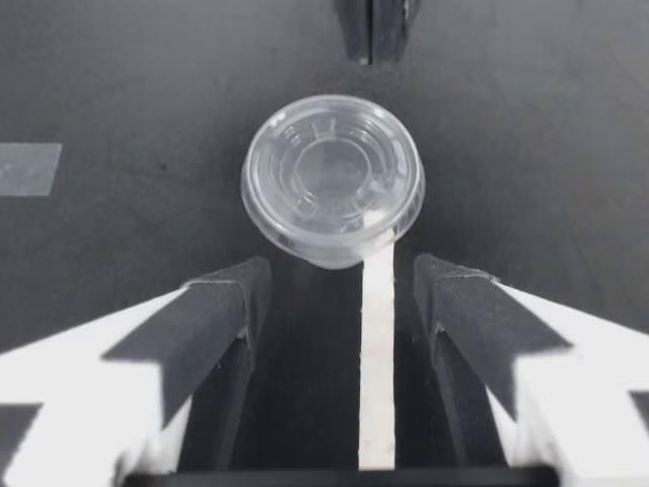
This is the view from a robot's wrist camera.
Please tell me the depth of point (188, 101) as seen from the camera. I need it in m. 0.209 metres
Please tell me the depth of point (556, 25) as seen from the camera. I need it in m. 0.222 metres
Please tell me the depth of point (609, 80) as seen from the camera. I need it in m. 0.213 metres
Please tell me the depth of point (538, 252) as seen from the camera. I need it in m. 0.187 metres
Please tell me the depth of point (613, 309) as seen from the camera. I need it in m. 0.180 metres
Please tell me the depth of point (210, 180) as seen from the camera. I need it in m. 0.197 metres
